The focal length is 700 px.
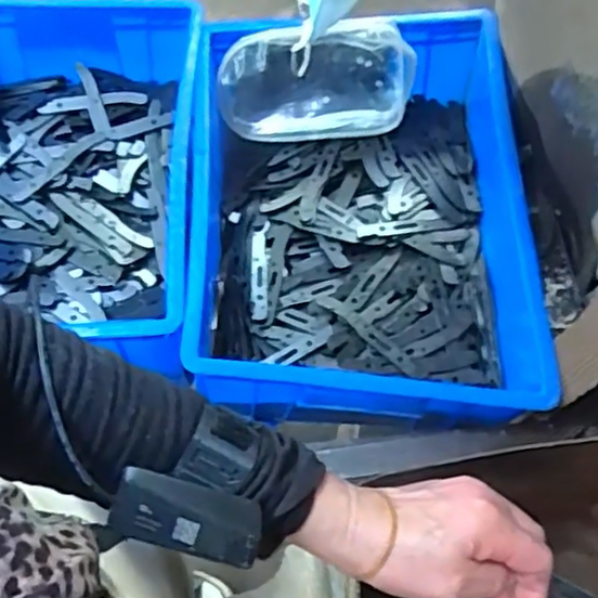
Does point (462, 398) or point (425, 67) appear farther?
point (425, 67)

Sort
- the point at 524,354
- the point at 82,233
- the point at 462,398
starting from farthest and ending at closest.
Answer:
1. the point at 82,233
2. the point at 524,354
3. the point at 462,398

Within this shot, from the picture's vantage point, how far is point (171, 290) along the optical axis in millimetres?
588

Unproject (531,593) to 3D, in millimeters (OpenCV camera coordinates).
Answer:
(130, 164, 388)

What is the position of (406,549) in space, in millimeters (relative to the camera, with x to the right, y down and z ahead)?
(57, 132, 363)

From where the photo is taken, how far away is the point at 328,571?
0.53 metres

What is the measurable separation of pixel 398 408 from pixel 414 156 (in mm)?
297

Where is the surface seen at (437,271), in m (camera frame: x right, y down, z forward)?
(0.133, -0.026, 0.690)

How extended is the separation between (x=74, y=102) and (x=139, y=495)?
1.939 ft

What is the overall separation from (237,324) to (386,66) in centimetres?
29.6

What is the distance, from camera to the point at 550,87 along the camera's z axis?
623mm

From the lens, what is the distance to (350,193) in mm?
757

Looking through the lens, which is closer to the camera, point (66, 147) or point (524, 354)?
point (524, 354)

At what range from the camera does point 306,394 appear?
0.56 m

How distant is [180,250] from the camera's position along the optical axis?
61.1 centimetres

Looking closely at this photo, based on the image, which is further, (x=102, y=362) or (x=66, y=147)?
(x=66, y=147)

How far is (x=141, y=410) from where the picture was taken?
0.34 m

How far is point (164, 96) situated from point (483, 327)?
434mm

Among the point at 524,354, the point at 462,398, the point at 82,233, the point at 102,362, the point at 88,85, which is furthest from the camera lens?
the point at 88,85

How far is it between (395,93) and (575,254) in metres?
0.24

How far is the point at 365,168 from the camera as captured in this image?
2.484ft

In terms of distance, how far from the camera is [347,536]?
36.6cm

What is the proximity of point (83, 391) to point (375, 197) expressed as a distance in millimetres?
465
